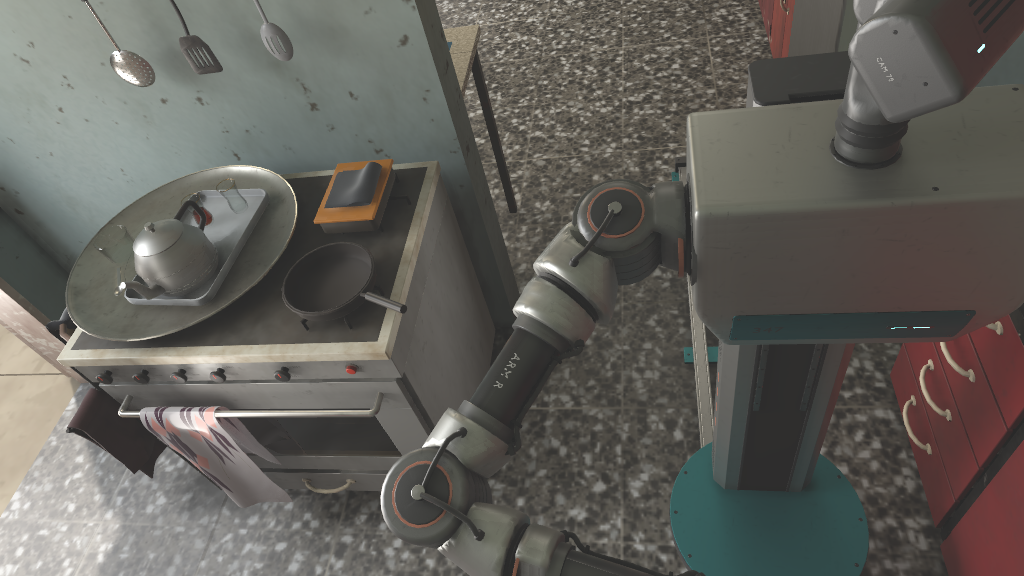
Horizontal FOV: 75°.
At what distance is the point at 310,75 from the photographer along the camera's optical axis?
166.5 cm

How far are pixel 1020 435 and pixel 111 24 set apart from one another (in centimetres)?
216.4

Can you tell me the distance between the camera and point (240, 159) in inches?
75.06

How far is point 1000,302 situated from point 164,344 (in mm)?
1522

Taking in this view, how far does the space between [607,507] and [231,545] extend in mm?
1148

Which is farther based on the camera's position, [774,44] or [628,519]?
[774,44]

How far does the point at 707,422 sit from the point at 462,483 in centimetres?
142.9

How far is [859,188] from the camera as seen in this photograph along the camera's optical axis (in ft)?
2.186

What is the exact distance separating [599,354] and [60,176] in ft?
5.807

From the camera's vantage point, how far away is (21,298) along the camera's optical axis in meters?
2.236

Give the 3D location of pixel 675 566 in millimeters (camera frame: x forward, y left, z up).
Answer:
(1759, -429, -732)

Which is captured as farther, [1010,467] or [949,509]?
[949,509]

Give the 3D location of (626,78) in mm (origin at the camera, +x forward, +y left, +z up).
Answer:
(3241, -554, 1014)

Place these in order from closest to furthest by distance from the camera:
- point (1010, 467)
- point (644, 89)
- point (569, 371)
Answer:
1. point (1010, 467)
2. point (569, 371)
3. point (644, 89)

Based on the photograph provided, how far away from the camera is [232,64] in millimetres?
1665

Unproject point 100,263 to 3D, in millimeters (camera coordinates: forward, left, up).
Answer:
(1683, 1034, 62)

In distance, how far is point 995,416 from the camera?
4.360ft

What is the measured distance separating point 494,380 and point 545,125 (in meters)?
2.533

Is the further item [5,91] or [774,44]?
[774,44]

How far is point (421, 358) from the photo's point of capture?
157.2cm

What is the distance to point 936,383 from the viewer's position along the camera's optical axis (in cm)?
161.0

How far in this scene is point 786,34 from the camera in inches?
105.59

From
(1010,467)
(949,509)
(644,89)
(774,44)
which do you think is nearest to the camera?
(1010,467)
